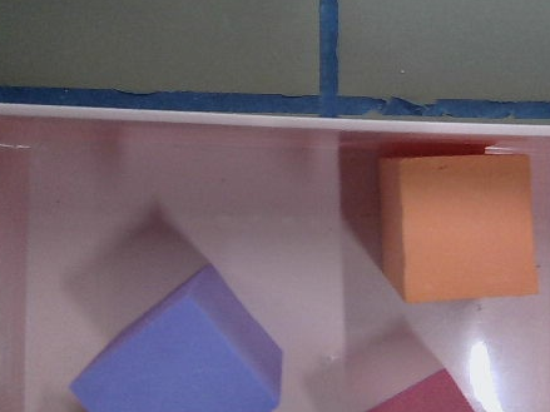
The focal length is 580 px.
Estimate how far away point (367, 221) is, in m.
0.310
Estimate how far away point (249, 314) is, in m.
0.299
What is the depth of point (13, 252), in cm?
28.5
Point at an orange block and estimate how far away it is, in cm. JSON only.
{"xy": [460, 228], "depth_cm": 24.4}
